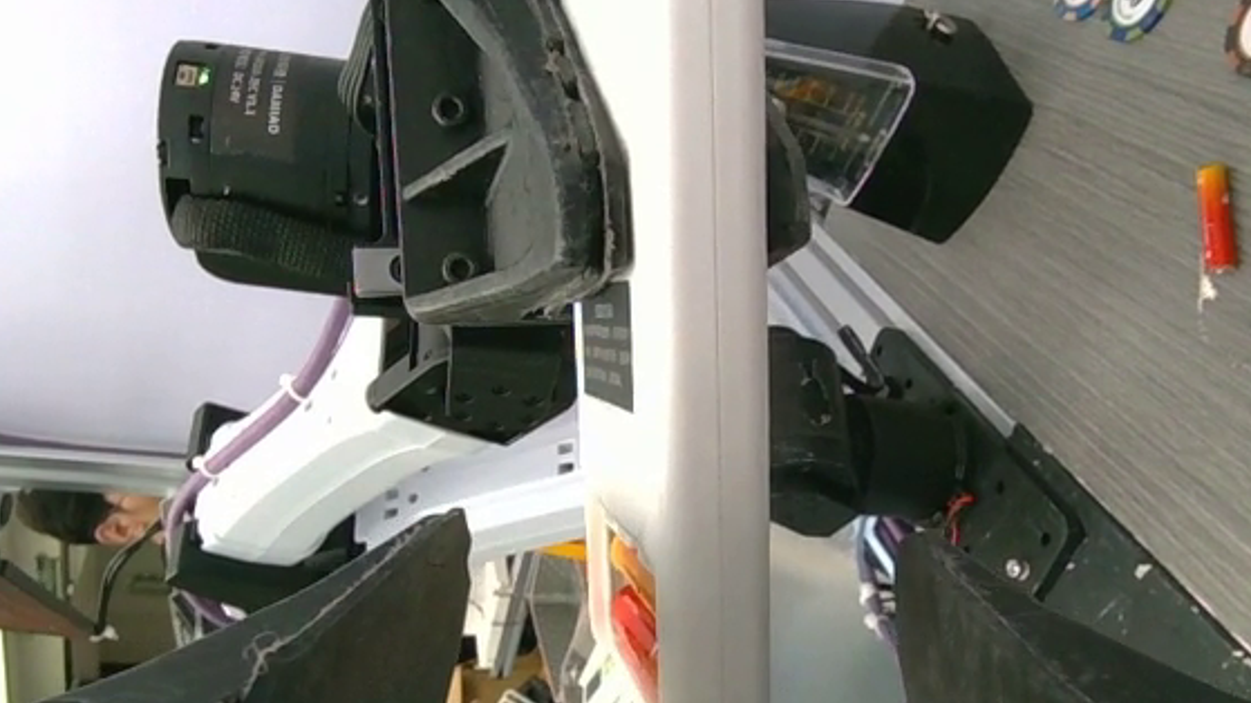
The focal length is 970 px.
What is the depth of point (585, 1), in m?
0.131
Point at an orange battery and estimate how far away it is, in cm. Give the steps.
Pixel: (1216, 177)
Endpoints: (1211, 167), (1221, 271)
Apparent size = √((1221 - 1211)² + (271 - 167)²) = 104 px
Actual size ≈ 4.2 cm
Depth = focal length × actual size / apparent size = 970 × 4.2 / 104 = 39.2 cm
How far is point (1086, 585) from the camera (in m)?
0.424
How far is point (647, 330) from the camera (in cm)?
12.1
